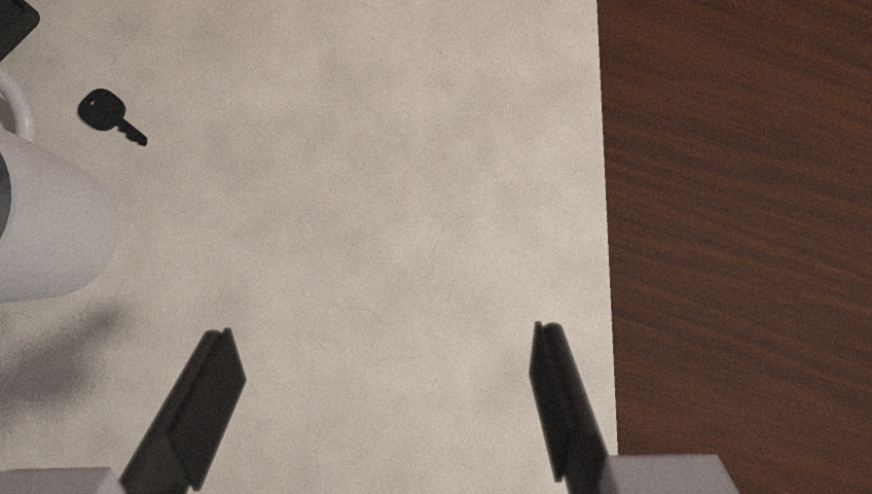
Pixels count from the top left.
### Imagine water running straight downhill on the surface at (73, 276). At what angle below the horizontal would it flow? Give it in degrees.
86°

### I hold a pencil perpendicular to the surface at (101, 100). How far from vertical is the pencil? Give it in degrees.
0°

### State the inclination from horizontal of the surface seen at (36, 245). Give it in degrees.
89°

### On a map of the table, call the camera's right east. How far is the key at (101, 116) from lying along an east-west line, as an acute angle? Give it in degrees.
38°

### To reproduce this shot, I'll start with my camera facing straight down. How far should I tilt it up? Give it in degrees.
8°

